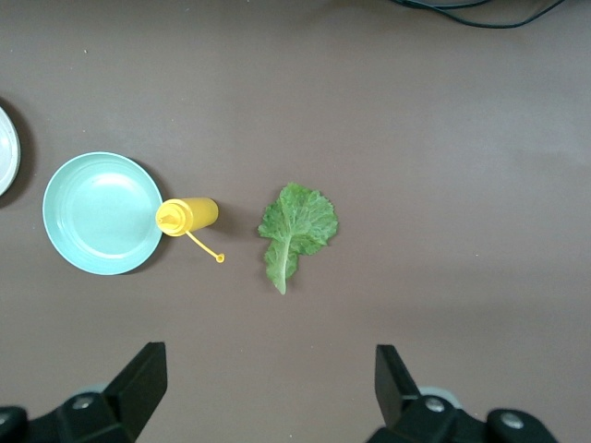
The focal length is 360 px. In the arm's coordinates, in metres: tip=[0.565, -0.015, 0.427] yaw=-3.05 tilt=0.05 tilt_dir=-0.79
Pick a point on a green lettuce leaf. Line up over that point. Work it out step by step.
Green lettuce leaf: at (300, 221)
Where the gripper would land: (297, 240)
Error right in the image: about 0.005 m
Error up in the image: about 0.031 m
Image right, in the arm's axes = (cos(yaw), sin(yaw)) = (cos(-3.05), sin(-3.05)) = (-0.996, -0.091)
Image up, in the arm's axes = (-sin(yaw), cos(yaw)) = (0.091, -0.996)
Move = error right * image right + error up * image up = 0.005 * (-0.996, -0.091) + 0.031 * (0.091, -0.996) = (-0.002, -0.031) m
Goal = tip + move = (0.565, -0.015) + (-0.002, -0.031) = (0.563, -0.046) m
Length of the move = sqrt((-0.002)^2 + (-0.031)^2) = 0.031 m
Lined up already (within 0.02 m)? 0.031 >= 0.02, so no
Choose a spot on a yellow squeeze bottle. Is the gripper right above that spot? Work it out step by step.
Yellow squeeze bottle: at (179, 216)
Where the gripper would land: (297, 240)
Error right in the image: about -0.141 m
Error up in the image: about 0.050 m
Image right, in the arm's axes = (cos(yaw), sin(yaw)) = (cos(-3.05), sin(-3.05)) = (-0.996, -0.091)
Image up, in the arm's axes = (-sin(yaw), cos(yaw)) = (0.091, -0.996)
Move = error right * image right + error up * image up = -0.141 * (-0.996, -0.091) + 0.050 * (0.091, -0.996) = (0.145, -0.037) m
Goal = tip + move = (0.565, -0.015) + (0.145, -0.037) = (0.710, -0.052) m
Length of the move = sqrt(0.145^2 + (-0.037)^2) = 0.150 m
Lined up (within 0.02 m)? 0.150 >= 0.02, so no
